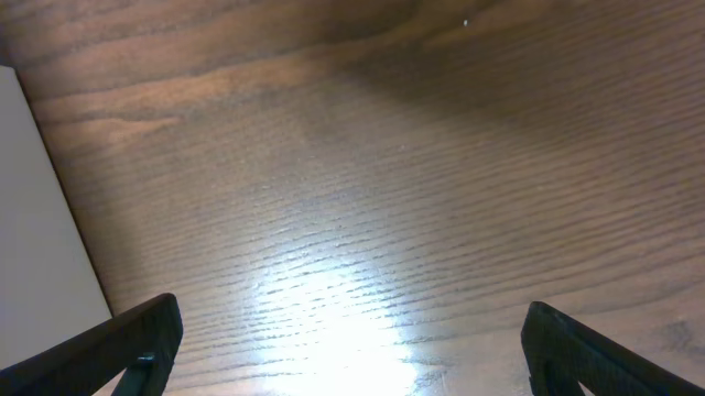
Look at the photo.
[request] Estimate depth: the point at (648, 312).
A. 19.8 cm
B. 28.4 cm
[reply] A
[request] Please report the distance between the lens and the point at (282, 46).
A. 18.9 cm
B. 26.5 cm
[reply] A
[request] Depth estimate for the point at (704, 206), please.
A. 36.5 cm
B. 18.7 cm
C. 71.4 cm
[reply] B
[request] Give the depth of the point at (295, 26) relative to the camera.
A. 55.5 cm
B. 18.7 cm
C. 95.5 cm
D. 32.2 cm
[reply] B
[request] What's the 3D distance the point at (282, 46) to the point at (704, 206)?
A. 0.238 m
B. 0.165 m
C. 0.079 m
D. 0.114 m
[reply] A
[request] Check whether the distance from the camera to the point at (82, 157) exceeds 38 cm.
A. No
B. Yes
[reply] A
